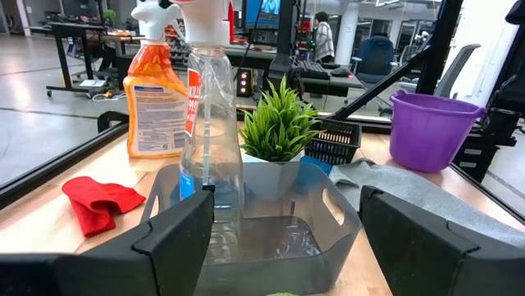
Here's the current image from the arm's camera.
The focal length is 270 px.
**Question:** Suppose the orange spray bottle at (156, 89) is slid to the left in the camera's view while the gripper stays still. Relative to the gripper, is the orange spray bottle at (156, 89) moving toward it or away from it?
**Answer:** away from it

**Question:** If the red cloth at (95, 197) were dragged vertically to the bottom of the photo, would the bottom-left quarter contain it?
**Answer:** yes

